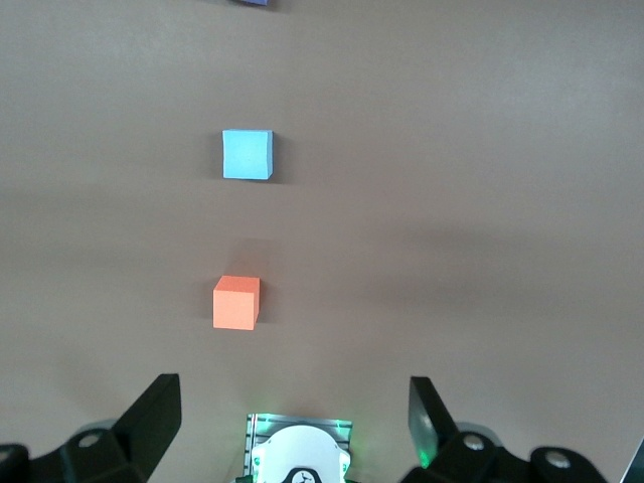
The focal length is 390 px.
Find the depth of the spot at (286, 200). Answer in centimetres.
about 59.4 centimetres
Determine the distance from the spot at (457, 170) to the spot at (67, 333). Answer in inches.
about 27.1 inches
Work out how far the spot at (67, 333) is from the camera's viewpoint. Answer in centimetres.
about 65.1 centimetres
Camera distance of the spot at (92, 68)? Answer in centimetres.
about 53.0 centimetres
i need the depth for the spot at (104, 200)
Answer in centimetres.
about 58.5 centimetres
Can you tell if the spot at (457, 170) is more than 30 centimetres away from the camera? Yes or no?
yes
